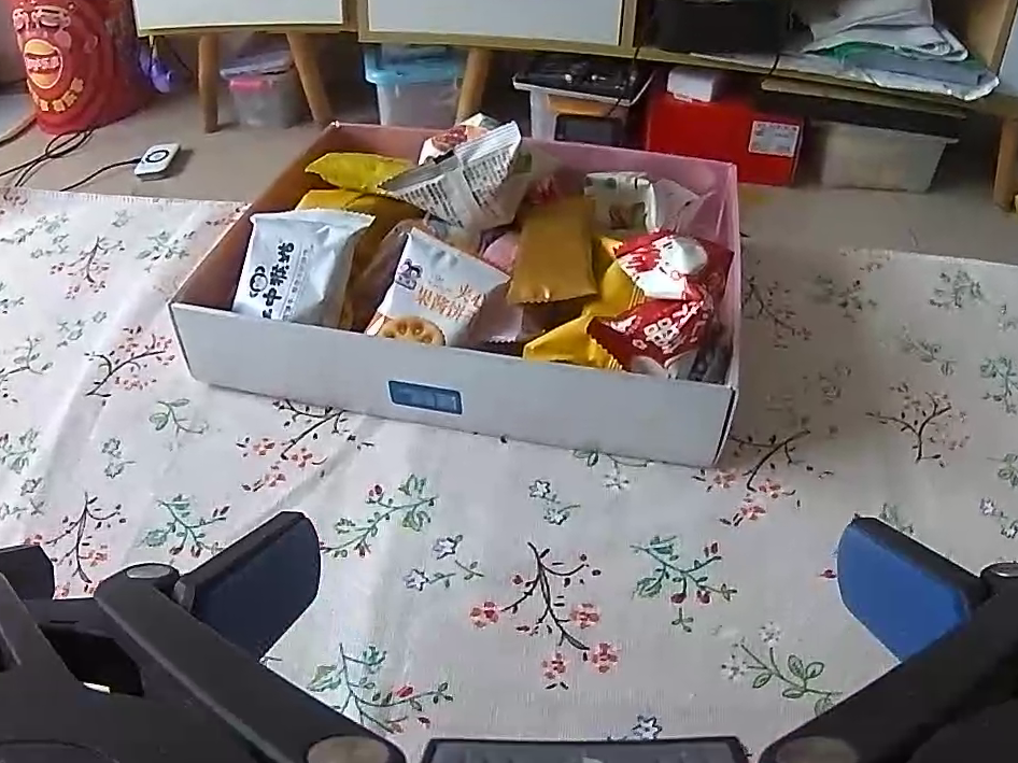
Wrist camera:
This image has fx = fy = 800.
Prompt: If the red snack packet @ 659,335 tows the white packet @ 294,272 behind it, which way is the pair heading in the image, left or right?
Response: right

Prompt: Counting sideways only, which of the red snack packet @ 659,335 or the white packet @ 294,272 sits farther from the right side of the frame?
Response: the white packet

